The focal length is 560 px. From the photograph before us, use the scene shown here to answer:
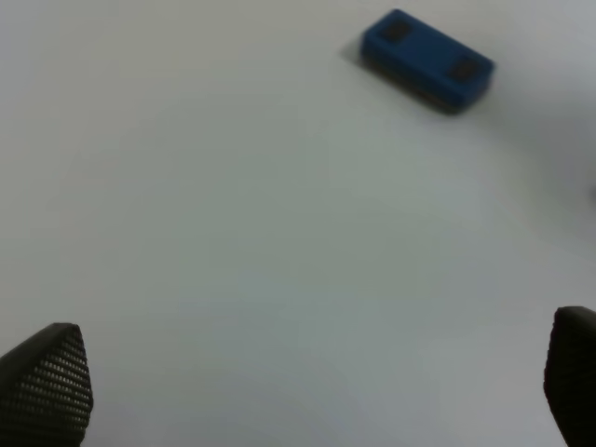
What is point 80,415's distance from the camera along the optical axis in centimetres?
11.6

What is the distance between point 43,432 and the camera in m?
0.10

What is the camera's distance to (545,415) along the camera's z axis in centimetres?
23.5

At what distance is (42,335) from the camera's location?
0.11 m

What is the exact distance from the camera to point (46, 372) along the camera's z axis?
0.333 ft

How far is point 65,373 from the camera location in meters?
0.11

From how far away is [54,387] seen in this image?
0.343ft

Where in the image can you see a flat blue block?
[427, 60]

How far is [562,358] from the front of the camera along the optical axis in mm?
114
